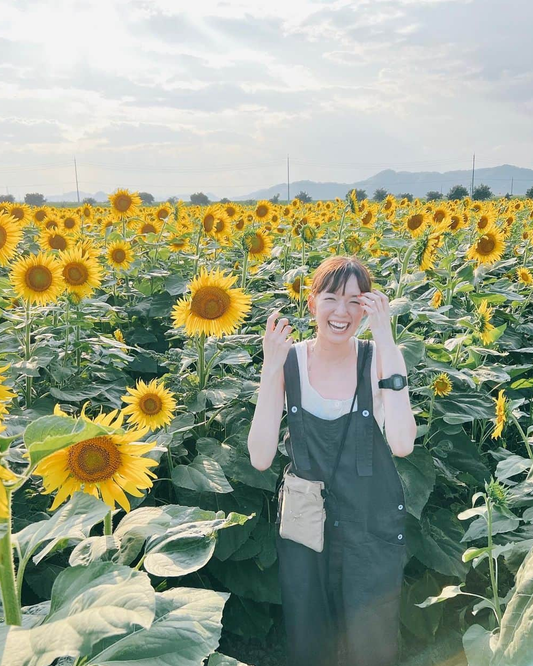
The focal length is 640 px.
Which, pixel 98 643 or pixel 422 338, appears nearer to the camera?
pixel 98 643

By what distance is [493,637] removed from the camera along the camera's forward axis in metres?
1.94

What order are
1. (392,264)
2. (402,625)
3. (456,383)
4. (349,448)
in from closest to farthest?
(349,448), (402,625), (456,383), (392,264)

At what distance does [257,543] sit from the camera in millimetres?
2998

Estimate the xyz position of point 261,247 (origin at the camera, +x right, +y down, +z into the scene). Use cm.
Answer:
(-3, -65, 492)

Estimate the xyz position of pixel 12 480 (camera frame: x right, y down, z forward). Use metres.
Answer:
(-0.38, 0.22, 0.96)

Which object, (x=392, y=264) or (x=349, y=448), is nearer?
(x=349, y=448)

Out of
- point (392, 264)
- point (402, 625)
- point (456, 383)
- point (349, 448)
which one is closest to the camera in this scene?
point (349, 448)

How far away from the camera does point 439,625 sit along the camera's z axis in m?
2.99

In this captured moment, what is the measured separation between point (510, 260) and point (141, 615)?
580 centimetres

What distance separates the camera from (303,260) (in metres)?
4.83

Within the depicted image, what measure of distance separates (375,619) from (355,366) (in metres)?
0.94

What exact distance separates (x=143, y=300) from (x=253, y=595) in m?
2.95

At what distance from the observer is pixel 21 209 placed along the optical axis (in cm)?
780

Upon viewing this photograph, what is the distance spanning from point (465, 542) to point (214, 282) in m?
1.75

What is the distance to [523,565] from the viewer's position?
1.77 m

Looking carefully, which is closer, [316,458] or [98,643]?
[98,643]

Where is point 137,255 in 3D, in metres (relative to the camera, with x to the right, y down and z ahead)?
(-1.24, -0.74, 6.21)

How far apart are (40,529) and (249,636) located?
7.03 feet

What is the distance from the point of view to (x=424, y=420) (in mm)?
3591

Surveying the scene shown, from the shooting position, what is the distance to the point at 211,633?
1.14m

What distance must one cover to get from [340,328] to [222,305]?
0.92m

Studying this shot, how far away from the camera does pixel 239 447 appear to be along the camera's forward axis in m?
2.98
